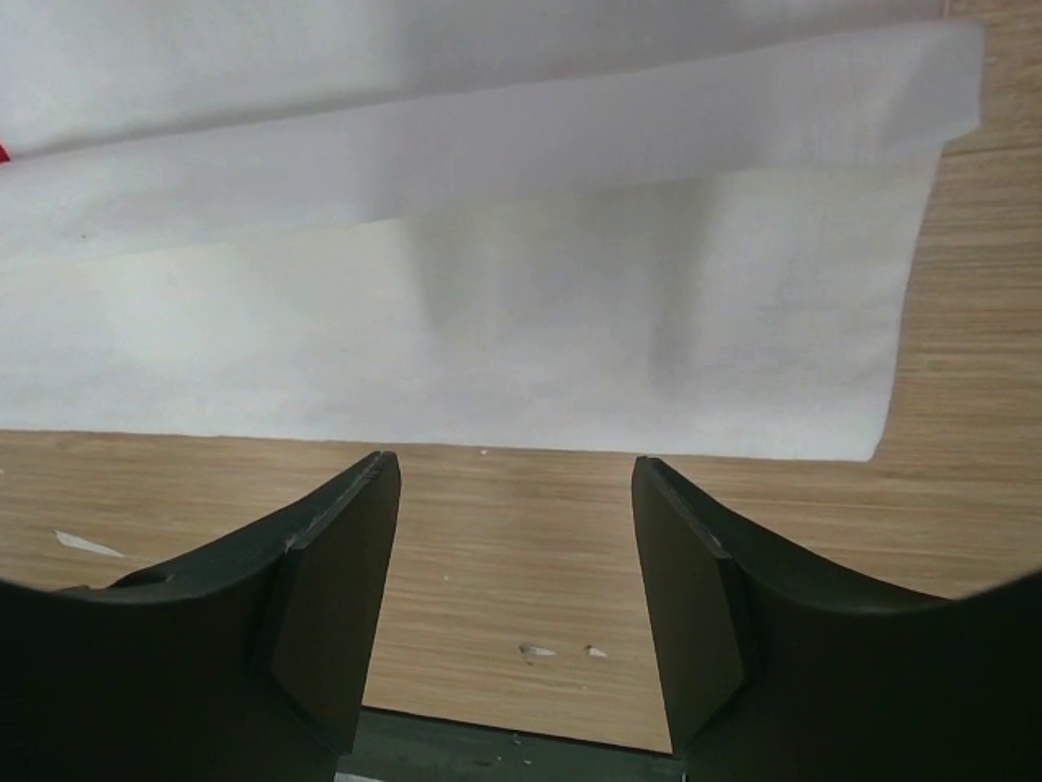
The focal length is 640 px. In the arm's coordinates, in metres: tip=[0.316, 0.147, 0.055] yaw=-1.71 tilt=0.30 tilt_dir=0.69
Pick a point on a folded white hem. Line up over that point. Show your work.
Folded white hem: pixel (489, 310)
Going straight down, the gripper lands at: (546, 365)
Gap right in the image ≈ -0.017 m
Gap up in the image ≈ 0.017 m
Image right, in the arm's axes = (cos(yaw), sin(yaw)) = (cos(-1.71), sin(-1.71)) = (-0.139, -0.990)
Image up, in the arm's axes = (-sin(yaw), cos(yaw)) = (0.990, -0.139)
Move = gap right · image right + gap up · image up = -0.017 · (-0.139, -0.990) + 0.017 · (0.990, -0.139) = (0.019, 0.014) m
Target = tip + move = (0.316, 0.147) + (0.019, 0.014) = (0.335, 0.161) m
Length of the move = √(0.019² + 0.014²) = 0.024 m
Lined up already (within 0.02 m)? 0.024 ≥ 0.02, so no
